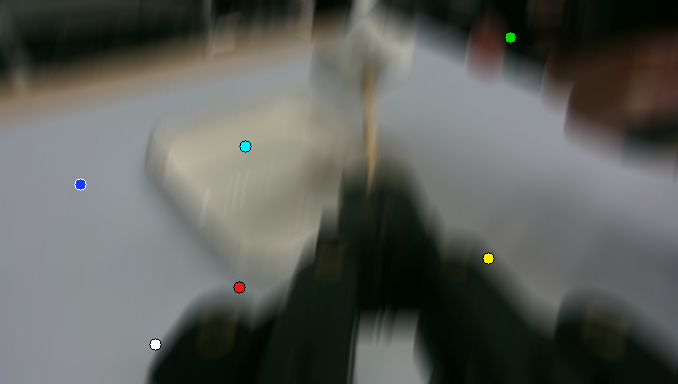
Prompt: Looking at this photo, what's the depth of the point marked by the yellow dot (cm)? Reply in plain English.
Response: Along the camera's viewing axis, the point marked by the yellow dot is 23.2 cm out.

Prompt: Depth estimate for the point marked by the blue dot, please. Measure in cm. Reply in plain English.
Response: From the lens, the point marked by the blue dot is about 23.5 cm away.

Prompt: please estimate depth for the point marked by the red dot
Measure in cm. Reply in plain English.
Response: The point marked by the red dot lies at roughly 19.4 cm from the camera.

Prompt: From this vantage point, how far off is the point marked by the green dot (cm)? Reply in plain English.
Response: Relative to the camera, the point marked by the green dot sits at a depth of 16.7 cm.

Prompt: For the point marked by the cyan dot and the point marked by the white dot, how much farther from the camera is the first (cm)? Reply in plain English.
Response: The depth of the point marked by the cyan dot minus the depth of the point marked by the white dot comes out to 11.8 cm.

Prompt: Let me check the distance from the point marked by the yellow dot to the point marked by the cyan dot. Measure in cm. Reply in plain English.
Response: The estimated distance from the point marked by the cyan dot to the point marked by the yellow dot is 20.2 cm.

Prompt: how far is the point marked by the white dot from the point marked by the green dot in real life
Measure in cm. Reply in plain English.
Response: The distance of the point marked by the green dot from the point marked by the white dot is about 22.7 cm.

